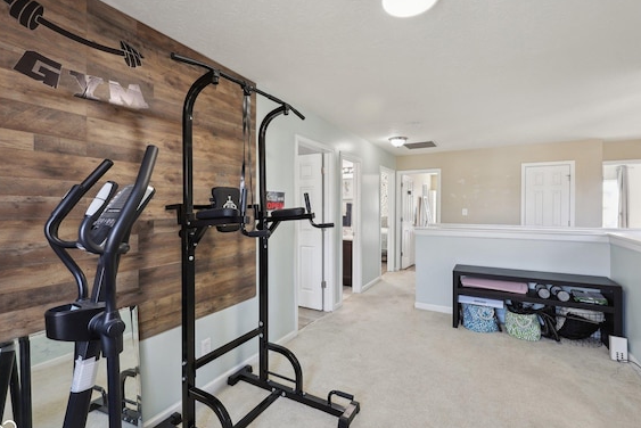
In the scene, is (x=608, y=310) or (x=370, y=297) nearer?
(x=608, y=310)

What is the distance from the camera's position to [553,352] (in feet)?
8.86

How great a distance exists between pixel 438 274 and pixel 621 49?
2667 mm

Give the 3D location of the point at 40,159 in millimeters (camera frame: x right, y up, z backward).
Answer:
(-1221, 237, -1407)

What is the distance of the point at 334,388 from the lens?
88.4 inches

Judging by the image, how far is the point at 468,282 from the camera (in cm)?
331

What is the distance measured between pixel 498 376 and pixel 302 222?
8.62 feet

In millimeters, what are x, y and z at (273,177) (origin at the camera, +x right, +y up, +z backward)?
(-421, 339, -2848)

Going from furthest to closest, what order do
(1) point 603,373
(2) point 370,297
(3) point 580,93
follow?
(2) point 370,297
(3) point 580,93
(1) point 603,373

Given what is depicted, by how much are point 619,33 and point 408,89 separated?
4.54 ft

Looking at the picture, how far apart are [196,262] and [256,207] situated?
22.3 inches

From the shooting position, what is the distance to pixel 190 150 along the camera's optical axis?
1656 millimetres

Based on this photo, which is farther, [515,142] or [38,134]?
[515,142]

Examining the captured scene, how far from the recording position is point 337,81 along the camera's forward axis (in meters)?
2.55

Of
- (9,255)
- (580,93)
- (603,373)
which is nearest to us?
(9,255)

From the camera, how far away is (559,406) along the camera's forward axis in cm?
197

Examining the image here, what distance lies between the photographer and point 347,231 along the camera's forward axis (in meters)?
5.20

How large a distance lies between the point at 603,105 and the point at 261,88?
3.46 metres

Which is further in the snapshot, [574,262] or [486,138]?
[486,138]

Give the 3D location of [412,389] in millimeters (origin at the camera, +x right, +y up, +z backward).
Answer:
(659, -1251, -2202)

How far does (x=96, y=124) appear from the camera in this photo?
1.59 meters

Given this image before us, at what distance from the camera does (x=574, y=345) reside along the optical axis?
2837 mm

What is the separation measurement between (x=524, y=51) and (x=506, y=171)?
3.76m
